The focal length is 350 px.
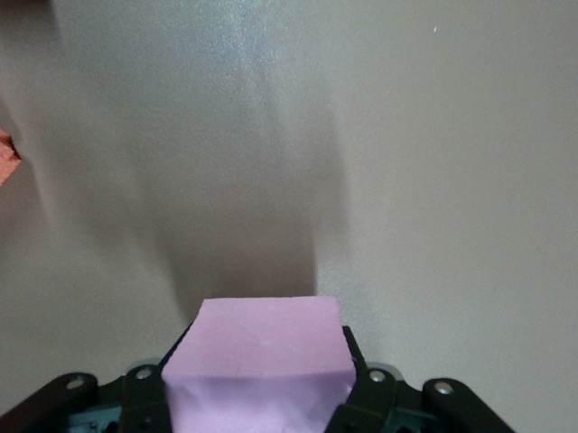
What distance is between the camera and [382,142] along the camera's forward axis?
0.18 metres

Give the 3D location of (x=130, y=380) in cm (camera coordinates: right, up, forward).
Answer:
(-5.1, -5.0, 10.9)

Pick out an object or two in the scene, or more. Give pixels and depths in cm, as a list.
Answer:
- pink block [257,361]: 11.9 cm

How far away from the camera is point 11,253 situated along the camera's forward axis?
17.6 centimetres

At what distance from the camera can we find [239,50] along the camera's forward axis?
168 millimetres

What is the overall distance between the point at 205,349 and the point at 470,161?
0.537ft

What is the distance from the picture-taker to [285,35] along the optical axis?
169mm

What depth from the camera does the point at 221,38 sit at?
0.17 metres

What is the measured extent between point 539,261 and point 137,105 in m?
0.24

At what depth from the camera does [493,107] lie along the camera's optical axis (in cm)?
18.5

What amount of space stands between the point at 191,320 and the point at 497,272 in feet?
0.58

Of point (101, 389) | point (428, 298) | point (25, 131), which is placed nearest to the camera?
point (101, 389)

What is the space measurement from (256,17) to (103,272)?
0.15m

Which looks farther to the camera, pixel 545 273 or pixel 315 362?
pixel 545 273

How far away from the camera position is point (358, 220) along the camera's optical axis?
19.0 centimetres

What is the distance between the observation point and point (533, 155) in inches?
7.56

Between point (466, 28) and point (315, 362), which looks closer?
point (315, 362)

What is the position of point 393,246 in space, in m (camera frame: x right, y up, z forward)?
(0.056, -0.015, 0.195)
